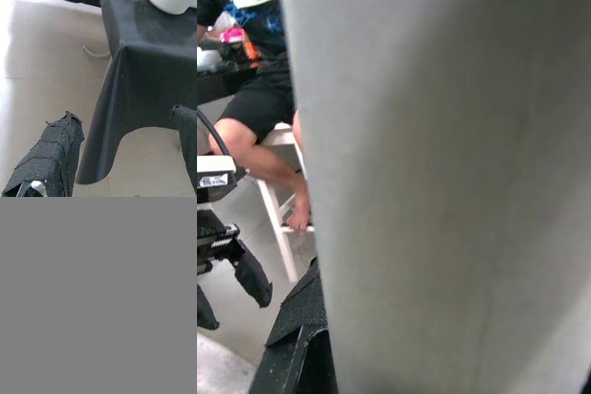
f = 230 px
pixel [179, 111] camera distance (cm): 9.8
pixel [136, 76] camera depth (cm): 22.9
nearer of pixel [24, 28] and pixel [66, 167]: pixel [66, 167]
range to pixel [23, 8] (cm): 104.4
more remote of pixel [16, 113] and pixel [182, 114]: pixel [16, 113]
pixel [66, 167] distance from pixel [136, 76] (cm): 16.6
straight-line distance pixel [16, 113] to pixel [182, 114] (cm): 80.9
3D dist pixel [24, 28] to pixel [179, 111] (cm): 101.5
